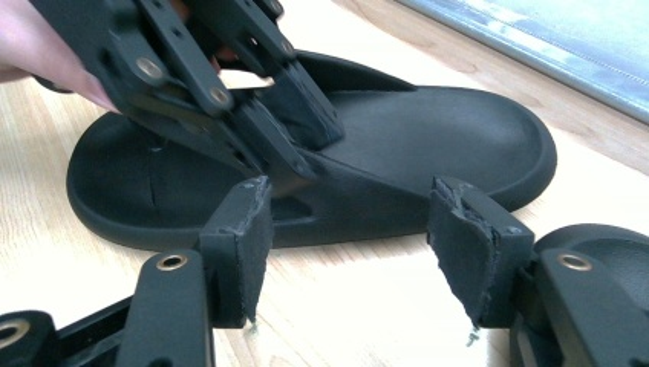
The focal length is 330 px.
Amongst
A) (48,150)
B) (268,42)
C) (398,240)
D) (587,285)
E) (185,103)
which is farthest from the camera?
(48,150)

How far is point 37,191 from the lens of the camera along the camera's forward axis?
0.732 ft

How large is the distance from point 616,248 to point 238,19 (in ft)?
0.62

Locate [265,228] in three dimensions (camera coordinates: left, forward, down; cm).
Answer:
(1.5, 8.6, 1.2)

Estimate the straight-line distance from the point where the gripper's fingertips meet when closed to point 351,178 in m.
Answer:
0.04

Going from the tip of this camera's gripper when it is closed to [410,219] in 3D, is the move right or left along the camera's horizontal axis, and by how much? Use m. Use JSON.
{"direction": "right", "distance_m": 0.034}

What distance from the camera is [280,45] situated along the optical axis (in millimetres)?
150

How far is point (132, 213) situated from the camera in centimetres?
18.4

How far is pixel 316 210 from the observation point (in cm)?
16.3

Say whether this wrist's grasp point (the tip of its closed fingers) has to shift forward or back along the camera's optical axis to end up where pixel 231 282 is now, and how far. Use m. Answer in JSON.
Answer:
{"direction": "back", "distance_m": 0.043}

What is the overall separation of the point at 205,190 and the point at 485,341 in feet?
0.52

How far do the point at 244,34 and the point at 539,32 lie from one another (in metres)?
0.23

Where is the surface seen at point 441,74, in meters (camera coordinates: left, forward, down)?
(-0.087, 0.244, -0.080)

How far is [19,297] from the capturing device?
18.4 centimetres

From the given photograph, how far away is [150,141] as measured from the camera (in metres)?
0.20

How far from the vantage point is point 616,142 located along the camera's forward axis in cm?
19.7

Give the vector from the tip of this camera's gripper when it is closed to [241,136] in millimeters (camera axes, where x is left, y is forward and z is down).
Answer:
(42, 21, -25)

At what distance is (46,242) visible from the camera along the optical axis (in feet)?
0.66

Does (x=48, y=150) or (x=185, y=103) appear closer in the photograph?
(x=185, y=103)

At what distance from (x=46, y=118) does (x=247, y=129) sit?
0.23 m

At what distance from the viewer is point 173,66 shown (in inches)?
4.28

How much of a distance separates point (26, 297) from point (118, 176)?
8.0cm

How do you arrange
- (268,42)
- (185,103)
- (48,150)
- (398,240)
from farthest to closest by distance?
(48,150)
(398,240)
(268,42)
(185,103)

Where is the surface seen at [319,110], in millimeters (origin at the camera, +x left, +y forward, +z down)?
(2, 161, -35)

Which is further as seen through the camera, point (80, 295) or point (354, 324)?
point (80, 295)

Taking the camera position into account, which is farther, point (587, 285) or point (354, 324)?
point (354, 324)

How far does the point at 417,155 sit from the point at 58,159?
247mm
